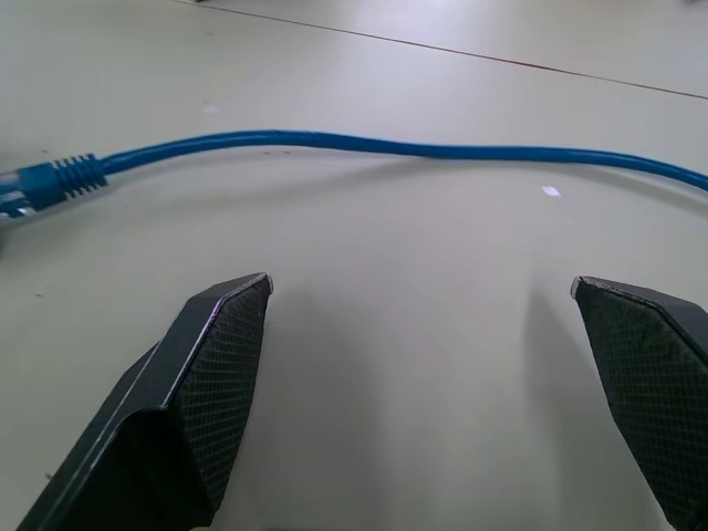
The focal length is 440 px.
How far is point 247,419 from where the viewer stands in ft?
0.269

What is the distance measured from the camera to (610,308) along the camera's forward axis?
0.084 m

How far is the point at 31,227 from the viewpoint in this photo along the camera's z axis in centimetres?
11.4

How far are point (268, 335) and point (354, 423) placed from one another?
0.027 metres

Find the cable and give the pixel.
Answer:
(365, 145)

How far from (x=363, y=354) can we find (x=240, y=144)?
70 millimetres

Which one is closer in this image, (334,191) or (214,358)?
(214,358)

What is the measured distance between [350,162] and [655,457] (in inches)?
4.07

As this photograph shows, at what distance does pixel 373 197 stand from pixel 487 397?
2.49 inches

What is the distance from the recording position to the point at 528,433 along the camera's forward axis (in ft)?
0.302

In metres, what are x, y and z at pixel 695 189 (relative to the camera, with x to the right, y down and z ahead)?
(0.116, -0.025, 0.144)

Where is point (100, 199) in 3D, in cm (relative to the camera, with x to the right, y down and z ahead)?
(-6.9, -1.8, 12.0)

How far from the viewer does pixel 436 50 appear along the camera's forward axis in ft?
0.655

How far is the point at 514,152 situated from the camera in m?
0.144

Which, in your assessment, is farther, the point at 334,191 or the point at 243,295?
the point at 334,191

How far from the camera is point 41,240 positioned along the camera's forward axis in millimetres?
112

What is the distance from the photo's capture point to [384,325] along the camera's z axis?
0.105 meters

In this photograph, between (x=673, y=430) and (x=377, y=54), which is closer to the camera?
(x=673, y=430)
